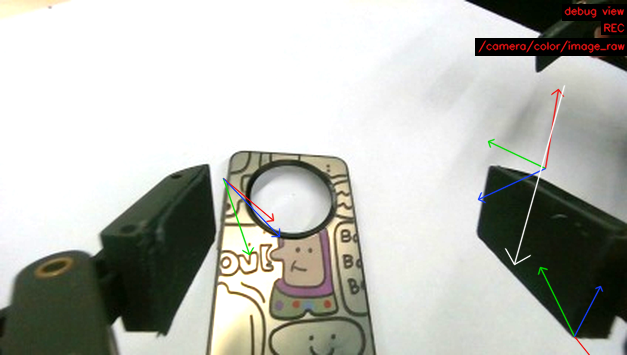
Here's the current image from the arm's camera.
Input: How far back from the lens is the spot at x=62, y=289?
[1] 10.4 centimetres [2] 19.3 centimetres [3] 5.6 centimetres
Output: [3] 5.6 centimetres
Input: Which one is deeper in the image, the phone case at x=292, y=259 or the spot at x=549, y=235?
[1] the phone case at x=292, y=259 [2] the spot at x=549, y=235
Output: [1] the phone case at x=292, y=259
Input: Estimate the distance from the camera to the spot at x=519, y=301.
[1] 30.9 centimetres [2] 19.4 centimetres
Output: [2] 19.4 centimetres
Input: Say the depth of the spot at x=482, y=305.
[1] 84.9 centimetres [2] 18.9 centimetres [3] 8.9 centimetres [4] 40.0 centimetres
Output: [2] 18.9 centimetres
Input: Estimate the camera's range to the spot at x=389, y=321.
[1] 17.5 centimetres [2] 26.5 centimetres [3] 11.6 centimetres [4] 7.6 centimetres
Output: [1] 17.5 centimetres
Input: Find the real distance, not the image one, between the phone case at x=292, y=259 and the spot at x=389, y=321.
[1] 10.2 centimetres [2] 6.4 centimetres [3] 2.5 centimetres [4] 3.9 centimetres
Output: [2] 6.4 centimetres
